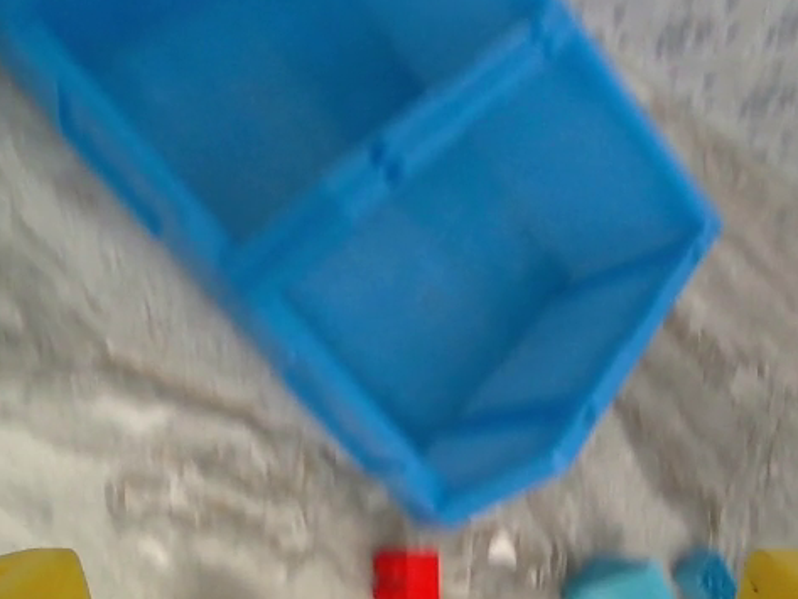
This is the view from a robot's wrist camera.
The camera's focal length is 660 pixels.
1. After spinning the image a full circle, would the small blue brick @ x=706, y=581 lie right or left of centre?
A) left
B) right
B
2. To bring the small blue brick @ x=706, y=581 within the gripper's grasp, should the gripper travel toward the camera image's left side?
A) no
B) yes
A
